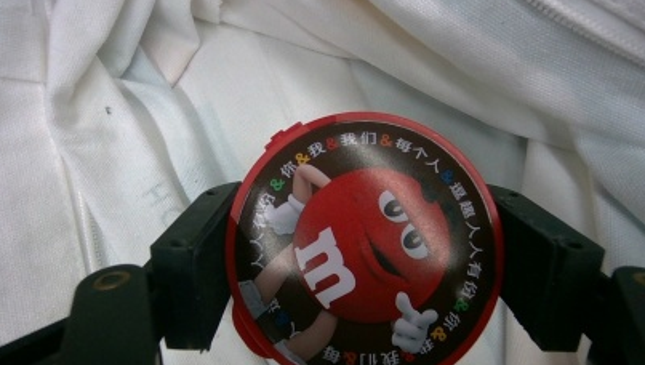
Give the depth of the surface at 485,152 relative to the camera.
153 millimeters
Give the depth of the surface at 114,165 relative to the camera.
136 millimeters
Give the depth of the surface at 644,21 relative to the camera.
77 millimeters
Give the depth of the surface at 492,47 relative to the camera.
101 millimeters
